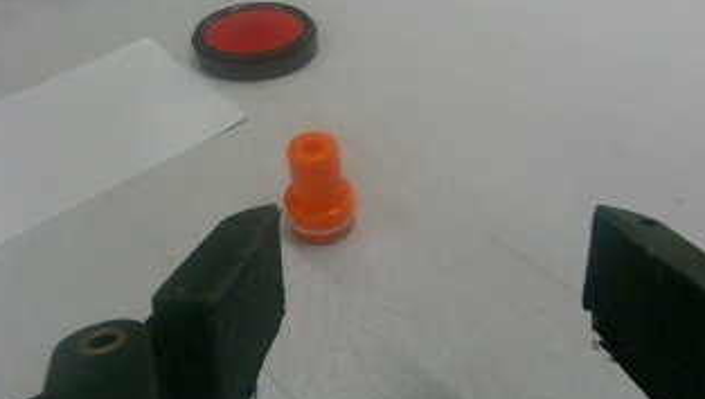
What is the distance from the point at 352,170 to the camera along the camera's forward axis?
0.705 ft

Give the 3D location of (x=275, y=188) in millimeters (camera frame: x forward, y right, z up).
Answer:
(210, -32, 5)

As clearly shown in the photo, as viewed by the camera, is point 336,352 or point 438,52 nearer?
point 336,352

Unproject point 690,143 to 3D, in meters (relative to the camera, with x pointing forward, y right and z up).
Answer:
(0.216, 0.157, 0.026)

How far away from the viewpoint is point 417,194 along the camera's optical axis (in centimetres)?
20.2

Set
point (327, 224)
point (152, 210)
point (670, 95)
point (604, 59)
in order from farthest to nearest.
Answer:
point (604, 59) > point (670, 95) > point (152, 210) > point (327, 224)

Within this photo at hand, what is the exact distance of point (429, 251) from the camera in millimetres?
181

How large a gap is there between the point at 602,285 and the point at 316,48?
0.23 meters

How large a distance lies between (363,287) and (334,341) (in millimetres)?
23

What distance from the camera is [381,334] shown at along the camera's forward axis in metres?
0.16

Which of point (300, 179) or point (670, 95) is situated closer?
point (300, 179)

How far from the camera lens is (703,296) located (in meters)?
0.06

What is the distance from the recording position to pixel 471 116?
238 millimetres

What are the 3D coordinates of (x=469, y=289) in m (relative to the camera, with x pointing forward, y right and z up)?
(0.168, 0.041, -0.032)

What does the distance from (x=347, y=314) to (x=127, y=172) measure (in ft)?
0.40

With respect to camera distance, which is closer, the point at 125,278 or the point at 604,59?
the point at 125,278

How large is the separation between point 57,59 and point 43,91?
0.115ft

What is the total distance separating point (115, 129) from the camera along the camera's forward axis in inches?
9.57

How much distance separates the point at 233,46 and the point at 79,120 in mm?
85

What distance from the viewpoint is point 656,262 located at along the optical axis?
0.243 ft

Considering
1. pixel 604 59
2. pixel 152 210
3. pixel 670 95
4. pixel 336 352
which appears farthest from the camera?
pixel 604 59

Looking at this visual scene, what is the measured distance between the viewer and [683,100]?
0.24 meters
